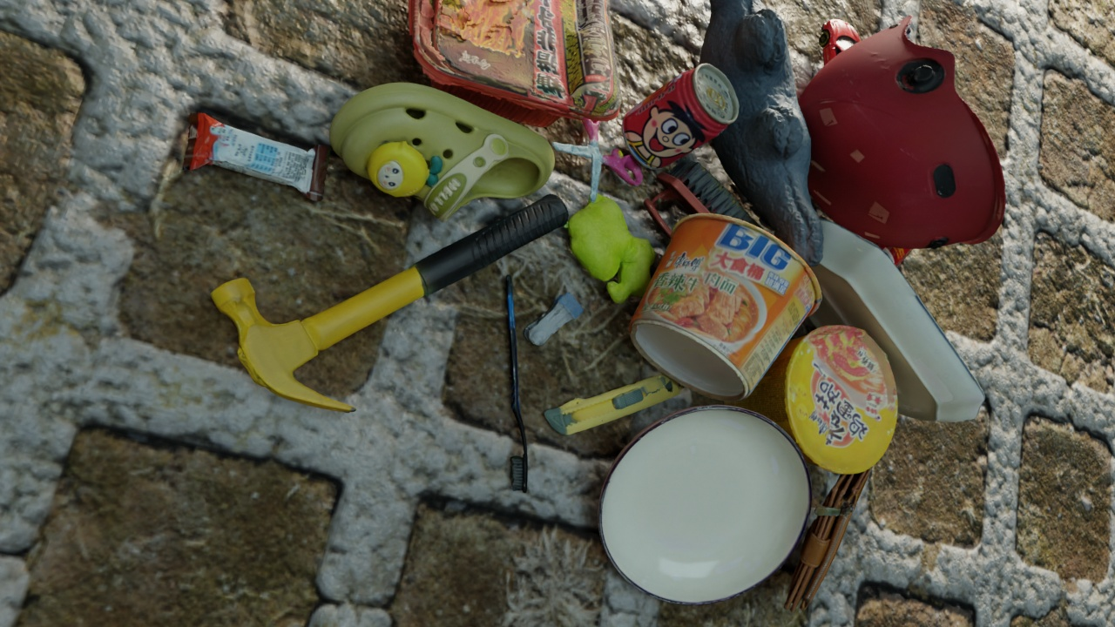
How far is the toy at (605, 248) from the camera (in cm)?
74.2
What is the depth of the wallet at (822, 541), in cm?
74.8
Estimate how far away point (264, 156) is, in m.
0.600
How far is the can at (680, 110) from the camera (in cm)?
75.0
